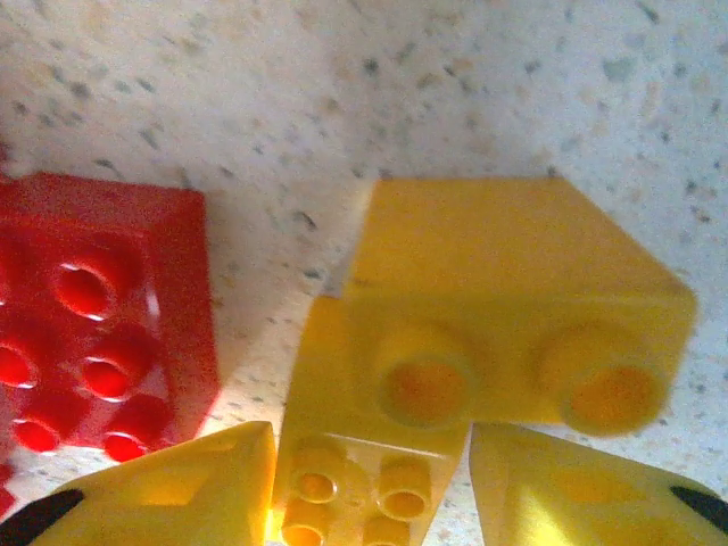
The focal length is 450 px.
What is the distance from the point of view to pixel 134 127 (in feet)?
0.24

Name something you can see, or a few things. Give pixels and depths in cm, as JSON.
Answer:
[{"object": "bigger yellow lego", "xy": [512, 307], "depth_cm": 3.9}, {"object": "small yellow lego", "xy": [362, 491], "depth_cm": 7.4}, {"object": "red lego", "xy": [102, 330], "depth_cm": 6.8}]

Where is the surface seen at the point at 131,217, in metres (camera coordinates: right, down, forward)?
(-0.034, -0.009, 0.065)

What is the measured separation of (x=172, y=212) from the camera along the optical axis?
0.226 feet

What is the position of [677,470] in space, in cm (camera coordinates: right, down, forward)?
(7.0, 4.3, 9.9)

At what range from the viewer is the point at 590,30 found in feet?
0.20

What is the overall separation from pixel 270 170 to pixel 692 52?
64 mm

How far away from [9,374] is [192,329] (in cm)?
2.8

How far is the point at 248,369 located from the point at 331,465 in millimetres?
34

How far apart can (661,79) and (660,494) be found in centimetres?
5.8

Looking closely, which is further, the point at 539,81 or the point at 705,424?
the point at 705,424

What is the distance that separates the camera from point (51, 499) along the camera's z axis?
0.06 metres

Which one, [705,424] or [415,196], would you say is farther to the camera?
[705,424]

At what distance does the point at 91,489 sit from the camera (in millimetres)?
63

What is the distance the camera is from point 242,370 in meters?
0.10

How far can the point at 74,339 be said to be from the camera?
69mm

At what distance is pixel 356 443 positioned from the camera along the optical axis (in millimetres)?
70
